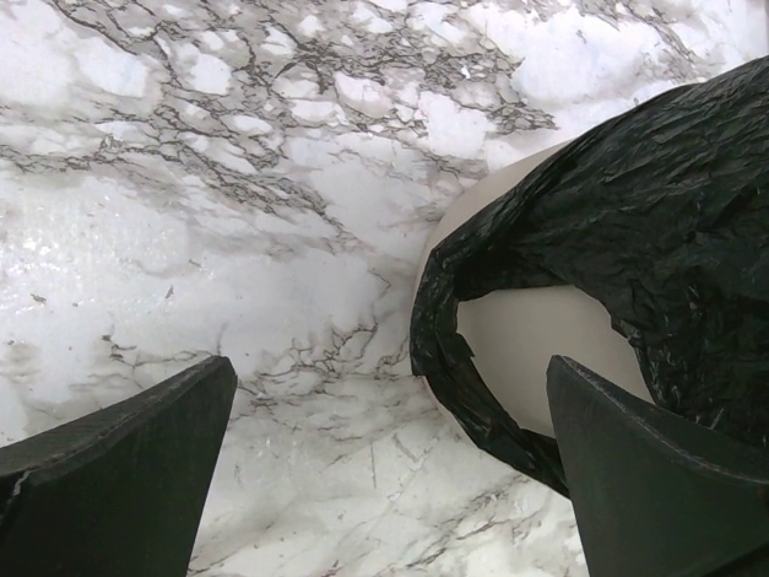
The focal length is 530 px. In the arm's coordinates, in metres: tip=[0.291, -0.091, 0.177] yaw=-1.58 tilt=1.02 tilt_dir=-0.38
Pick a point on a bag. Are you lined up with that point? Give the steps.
Bag: pixel (729, 211)
Spot straight below the gripper: (244, 347)
Gap right in the picture ≈ 0.079 m
Gap up in the picture ≈ 0.044 m
Picture right, in the arm's axes = (cos(yaw), sin(yaw)) = (cos(-1.58), sin(-1.58)) = (-0.009, -1.000)
Picture up, in the arm's axes = (-sin(yaw), cos(yaw)) = (1.000, -0.009)
Move = gap right * picture right + gap up * picture up = 0.079 * (-0.009, -1.000) + 0.044 * (1.000, -0.009) = (0.043, -0.079) m
Goal = tip + move = (0.291, -0.091) + (0.043, -0.079) = (0.334, -0.170) m
Distance to move = sqrt(0.043^2 + (-0.079)^2) = 0.090 m
Lined up (within 0.02 m)? 0.090 >= 0.02, so no
